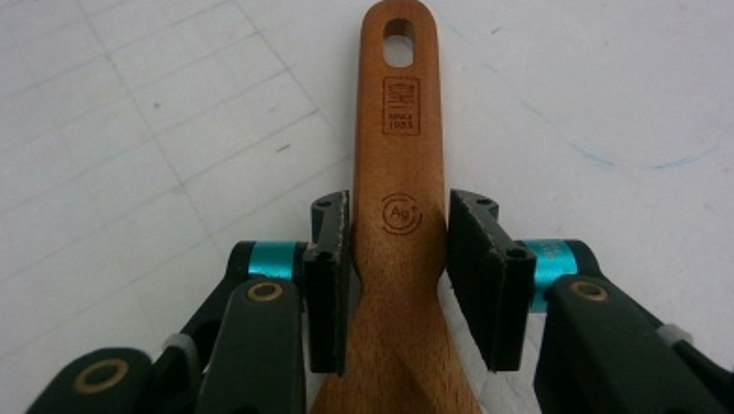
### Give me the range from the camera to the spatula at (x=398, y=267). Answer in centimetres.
8.7 centimetres.

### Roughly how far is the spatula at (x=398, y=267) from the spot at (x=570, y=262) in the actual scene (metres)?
0.033 metres.

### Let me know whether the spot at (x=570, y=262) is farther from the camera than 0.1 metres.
No.

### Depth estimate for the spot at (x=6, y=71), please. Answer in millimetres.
131 millimetres.

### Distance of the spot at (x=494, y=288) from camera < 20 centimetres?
Yes.

